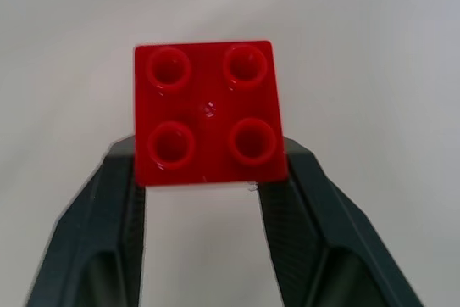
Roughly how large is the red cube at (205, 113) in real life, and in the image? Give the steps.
Real size ≈ 3.1 cm
Opposite edges: (135, 116), (279, 110)
Size in the image = sqrt((279 - 135)^2 + (116 - 110)^2) = 144 px
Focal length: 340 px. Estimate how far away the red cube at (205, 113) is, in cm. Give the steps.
Distance = focal length * real size / size in the image = 340 * 3.1 / 144 = 7.3 cm
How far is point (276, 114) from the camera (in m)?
0.072
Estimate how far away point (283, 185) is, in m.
0.072
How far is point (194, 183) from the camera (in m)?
0.069
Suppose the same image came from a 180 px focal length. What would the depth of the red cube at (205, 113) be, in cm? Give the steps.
Distance = focal length * real size / size in the image = 180 * 3.1 / 144 = 3.9 cm
